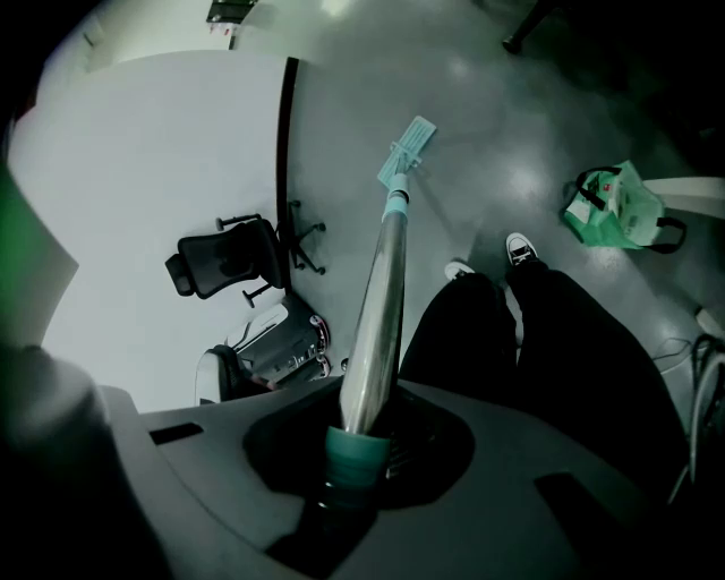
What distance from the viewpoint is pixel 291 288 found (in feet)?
6.97

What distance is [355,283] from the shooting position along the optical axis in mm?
1262

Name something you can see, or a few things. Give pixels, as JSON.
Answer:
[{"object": "mop handle", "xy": [381, 306]}]

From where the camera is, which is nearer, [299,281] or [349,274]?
[349,274]

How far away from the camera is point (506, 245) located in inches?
20.65

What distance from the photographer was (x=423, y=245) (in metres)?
0.79

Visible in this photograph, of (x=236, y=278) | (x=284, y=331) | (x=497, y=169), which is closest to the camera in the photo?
(x=497, y=169)

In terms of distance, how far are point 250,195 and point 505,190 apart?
1.67 m

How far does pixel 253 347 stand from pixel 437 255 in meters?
1.81

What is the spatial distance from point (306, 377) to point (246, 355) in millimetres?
1097

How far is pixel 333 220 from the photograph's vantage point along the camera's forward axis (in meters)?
1.14

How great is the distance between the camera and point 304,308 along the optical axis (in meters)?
1.96

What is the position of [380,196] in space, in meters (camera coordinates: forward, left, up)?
(0.830, -0.089, 0.500)

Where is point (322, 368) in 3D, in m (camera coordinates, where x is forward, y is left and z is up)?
(2.457, 0.626, -1.190)

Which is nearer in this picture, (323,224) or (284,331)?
(323,224)

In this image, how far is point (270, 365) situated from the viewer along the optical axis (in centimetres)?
150.7

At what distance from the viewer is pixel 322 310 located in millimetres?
1819

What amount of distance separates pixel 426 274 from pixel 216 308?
6.217ft
